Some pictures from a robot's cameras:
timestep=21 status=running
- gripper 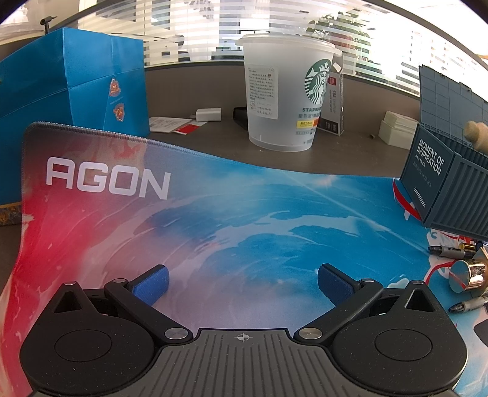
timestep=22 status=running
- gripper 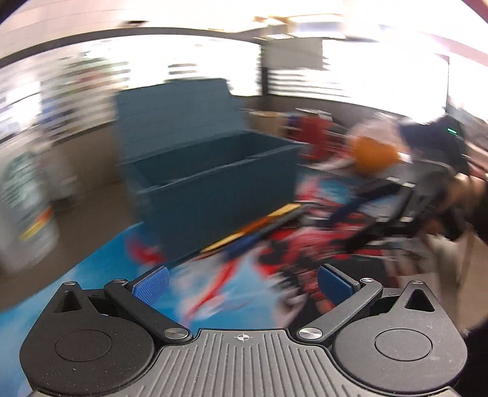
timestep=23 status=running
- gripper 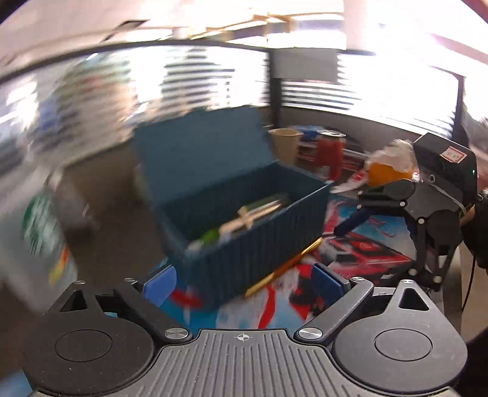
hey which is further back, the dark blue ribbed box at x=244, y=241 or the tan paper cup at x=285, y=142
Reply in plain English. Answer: Farther: the tan paper cup
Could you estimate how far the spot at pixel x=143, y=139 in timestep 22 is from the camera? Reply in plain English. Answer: 27.5 cm or so.
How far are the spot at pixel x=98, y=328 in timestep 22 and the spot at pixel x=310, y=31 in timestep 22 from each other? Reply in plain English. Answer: ~84.8 cm
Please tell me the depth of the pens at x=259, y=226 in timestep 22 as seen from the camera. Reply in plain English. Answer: The camera is 28.4 cm from the pens at x=259, y=226 in timestep 22.
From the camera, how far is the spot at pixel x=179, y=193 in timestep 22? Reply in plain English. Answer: 20.7 cm, roughly.
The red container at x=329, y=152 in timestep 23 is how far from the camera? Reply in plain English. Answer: Roughly 48.1 cm.
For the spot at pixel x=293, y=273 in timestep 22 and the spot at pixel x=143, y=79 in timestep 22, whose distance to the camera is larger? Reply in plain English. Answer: I think the spot at pixel x=143, y=79 in timestep 22.
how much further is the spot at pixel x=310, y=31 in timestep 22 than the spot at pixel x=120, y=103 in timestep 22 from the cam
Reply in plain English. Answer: That's about 33.3 cm.
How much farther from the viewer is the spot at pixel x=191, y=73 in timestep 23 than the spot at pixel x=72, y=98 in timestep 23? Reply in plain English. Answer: By about 19.9 cm.
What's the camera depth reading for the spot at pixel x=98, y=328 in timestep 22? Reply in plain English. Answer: Around 5.1 cm.
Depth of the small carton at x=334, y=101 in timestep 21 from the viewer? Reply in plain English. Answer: About 38.7 cm.
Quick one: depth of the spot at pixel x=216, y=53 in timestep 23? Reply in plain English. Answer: I'd say 55.2 cm.
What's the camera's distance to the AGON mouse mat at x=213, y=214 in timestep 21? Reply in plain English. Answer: 21.5 cm.
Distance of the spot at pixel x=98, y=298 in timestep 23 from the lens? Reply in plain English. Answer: It's roughly 7.5 cm from the lens.
